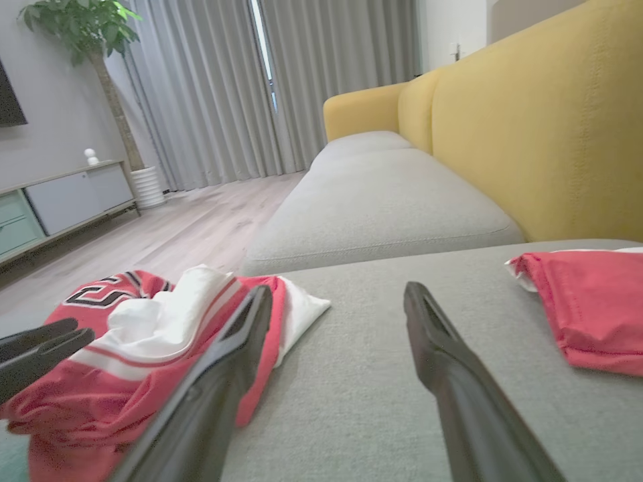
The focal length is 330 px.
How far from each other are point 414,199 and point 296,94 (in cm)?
309.3

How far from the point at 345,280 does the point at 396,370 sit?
16.4 cm

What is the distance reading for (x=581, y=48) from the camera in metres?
0.470

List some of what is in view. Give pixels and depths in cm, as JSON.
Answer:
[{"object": "yellow backrest", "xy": [574, 120], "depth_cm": 48.8}, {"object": "garment", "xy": [125, 375], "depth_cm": 21.8}]

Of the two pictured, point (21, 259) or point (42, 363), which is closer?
point (42, 363)

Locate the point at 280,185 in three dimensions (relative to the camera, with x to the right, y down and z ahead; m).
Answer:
(-0.380, -0.522, 3.183)

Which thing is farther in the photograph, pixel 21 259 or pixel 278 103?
pixel 278 103

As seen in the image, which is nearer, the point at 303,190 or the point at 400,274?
the point at 400,274

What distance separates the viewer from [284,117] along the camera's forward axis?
11.676ft

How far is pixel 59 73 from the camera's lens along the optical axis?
9.034ft

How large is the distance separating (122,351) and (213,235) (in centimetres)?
186.1

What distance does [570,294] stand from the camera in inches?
9.48

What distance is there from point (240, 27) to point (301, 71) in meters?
0.696

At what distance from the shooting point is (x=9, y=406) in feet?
0.677

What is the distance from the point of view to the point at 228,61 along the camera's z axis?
11.303 ft

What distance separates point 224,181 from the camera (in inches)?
152.46

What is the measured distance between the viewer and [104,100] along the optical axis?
126.66 inches

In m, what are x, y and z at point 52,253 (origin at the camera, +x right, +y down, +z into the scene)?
(-1.887, 0.088, 2.339)
